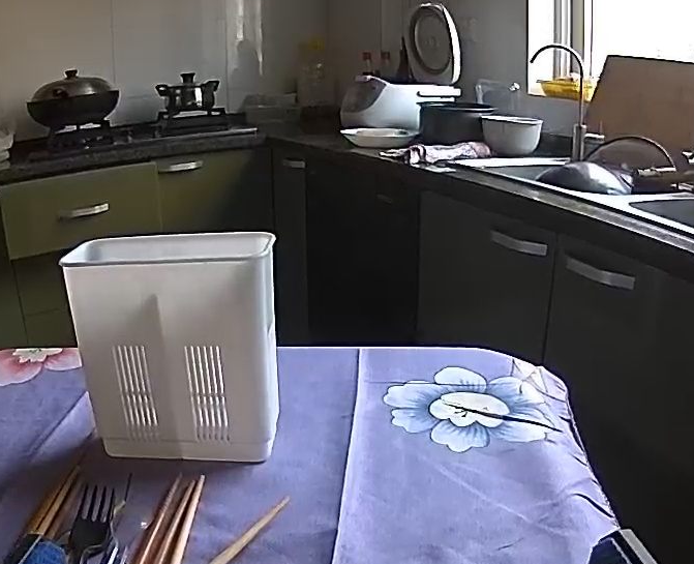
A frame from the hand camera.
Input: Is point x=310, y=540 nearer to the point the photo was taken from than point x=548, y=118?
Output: yes
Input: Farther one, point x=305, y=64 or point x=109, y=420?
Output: point x=305, y=64
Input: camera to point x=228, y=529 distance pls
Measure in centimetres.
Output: 38.4cm
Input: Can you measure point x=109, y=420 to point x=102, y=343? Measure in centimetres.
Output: 6.5cm
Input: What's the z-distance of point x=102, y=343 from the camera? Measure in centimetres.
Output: 42.3cm
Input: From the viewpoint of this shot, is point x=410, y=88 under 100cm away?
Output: no
